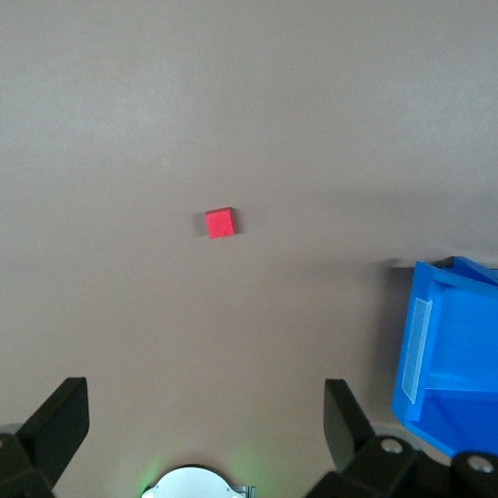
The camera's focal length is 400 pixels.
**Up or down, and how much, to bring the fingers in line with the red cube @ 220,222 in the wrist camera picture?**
7.0cm up.

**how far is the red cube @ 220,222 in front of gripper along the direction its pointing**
Approx. 40.1cm.

